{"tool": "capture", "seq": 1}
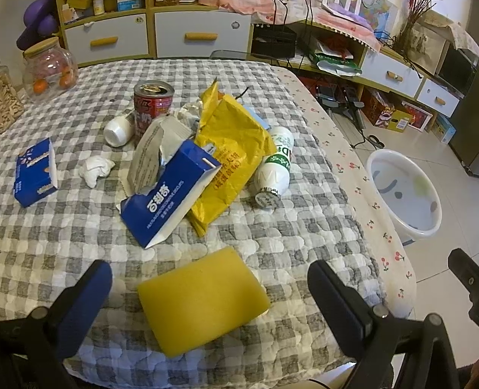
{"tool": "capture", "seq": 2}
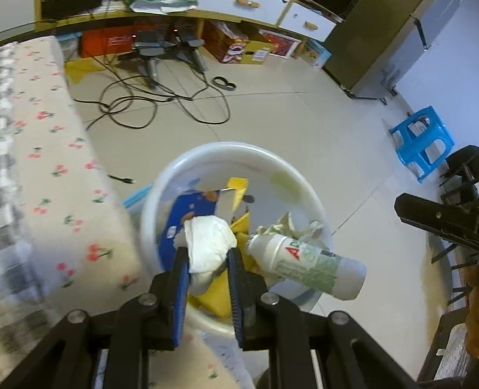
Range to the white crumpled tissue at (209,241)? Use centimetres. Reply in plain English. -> The white crumpled tissue at (209,241) is at a depth of 10.9 cm.
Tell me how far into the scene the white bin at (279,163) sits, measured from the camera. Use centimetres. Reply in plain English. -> From the viewpoint of this photo, the white bin at (279,163) is 24.8 cm away.
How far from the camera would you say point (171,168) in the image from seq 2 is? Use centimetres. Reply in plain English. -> Measured from the camera, point (171,168) in the image from seq 2 is 19.2 cm away.
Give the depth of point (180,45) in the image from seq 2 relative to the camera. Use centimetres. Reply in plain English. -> Looking through the camera, point (180,45) in the image from seq 2 is about 70.3 cm away.
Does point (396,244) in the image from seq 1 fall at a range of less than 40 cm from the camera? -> Yes
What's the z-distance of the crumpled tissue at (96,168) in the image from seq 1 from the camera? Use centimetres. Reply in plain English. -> From the look of it, the crumpled tissue at (96,168) in the image from seq 1 is 22.5 cm from the camera.
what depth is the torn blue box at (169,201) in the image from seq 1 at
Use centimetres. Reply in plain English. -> Measured from the camera, the torn blue box at (169,201) in the image from seq 1 is 19.2 cm away.
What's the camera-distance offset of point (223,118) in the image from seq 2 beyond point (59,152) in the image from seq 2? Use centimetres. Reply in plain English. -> From the viewpoint, point (223,118) in the image from seq 2 is farther than point (59,152) in the image from seq 2 by approximately 56.1 cm.
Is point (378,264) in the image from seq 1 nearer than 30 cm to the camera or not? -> Yes
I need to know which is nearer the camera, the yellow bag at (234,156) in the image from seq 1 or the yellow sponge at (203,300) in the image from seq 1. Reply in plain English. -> Out of the yellow bag at (234,156) in the image from seq 1 and the yellow sponge at (203,300) in the image from seq 1, closest to the camera is the yellow sponge.
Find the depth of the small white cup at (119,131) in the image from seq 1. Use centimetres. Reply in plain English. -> The camera is separated from the small white cup at (119,131) in the image from seq 1 by 25.5 cm.
